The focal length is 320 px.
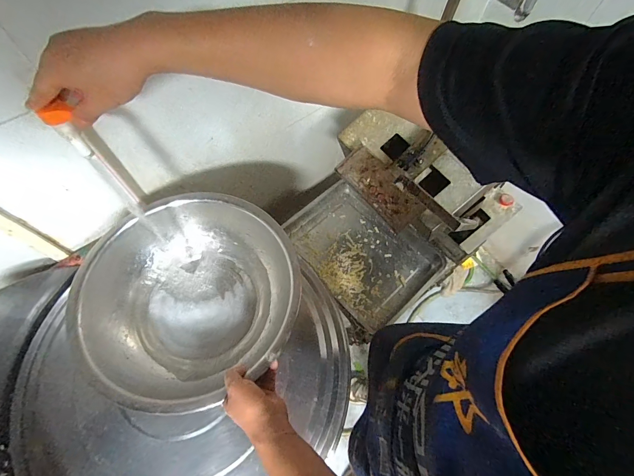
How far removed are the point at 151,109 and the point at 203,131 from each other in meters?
0.131

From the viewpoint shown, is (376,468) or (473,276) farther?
(473,276)

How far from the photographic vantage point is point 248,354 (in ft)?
1.982

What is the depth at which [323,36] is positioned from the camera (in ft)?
0.951

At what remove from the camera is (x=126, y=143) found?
606mm

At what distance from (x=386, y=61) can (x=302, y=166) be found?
80.2 cm

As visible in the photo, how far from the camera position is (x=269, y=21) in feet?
0.980

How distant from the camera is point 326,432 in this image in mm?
595

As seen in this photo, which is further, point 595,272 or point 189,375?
point 189,375

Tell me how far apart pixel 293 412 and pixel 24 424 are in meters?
0.483

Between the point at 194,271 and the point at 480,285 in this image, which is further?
the point at 480,285

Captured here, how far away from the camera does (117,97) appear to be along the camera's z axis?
336 mm

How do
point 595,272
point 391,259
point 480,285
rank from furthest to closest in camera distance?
point 480,285 → point 391,259 → point 595,272

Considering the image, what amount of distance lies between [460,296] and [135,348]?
148.1 cm

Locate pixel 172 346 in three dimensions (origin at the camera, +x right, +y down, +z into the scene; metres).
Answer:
(-0.277, 0.208, 0.620)

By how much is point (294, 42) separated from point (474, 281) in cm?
169.2

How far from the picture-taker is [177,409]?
0.473m

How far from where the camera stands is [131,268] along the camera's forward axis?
65.3 cm

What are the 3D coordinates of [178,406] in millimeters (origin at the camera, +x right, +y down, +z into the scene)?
(-202, 248, 475)

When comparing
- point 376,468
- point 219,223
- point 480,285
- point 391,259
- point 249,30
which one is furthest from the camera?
point 480,285

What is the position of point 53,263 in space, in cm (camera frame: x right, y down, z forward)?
(-55.7, 5.5, 68.7)

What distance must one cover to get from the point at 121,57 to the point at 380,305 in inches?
33.77

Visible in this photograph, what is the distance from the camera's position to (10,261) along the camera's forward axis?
2.046 ft
